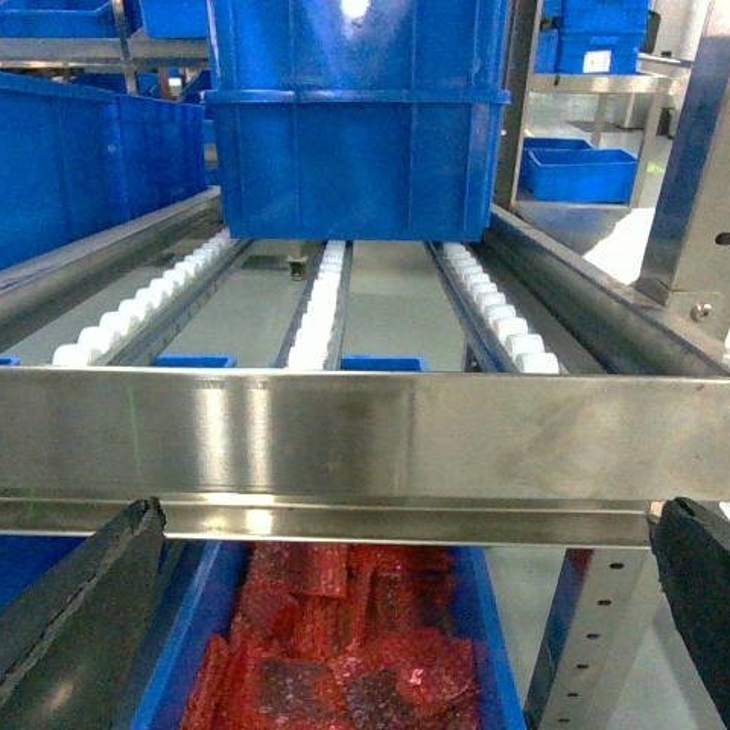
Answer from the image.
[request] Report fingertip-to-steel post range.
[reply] 0.350m
